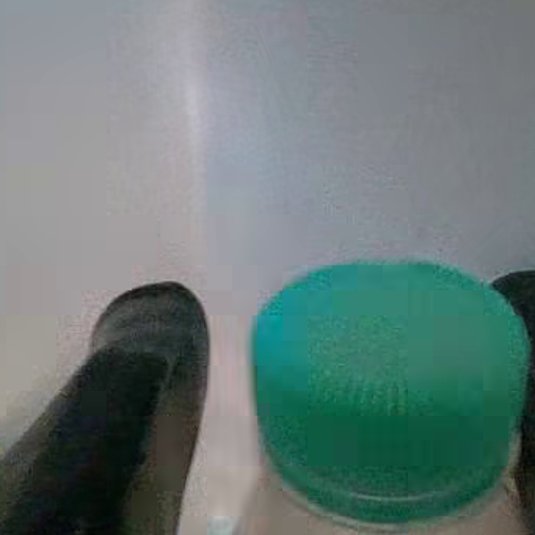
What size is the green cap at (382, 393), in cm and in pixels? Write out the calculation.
Physical size: about 3.2 cm
Edges: (254, 393), (526, 393)
Size in the image = 526 - 254 = 272 px
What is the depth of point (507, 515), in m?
0.081
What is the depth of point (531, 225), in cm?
9.8
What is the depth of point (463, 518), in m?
0.076
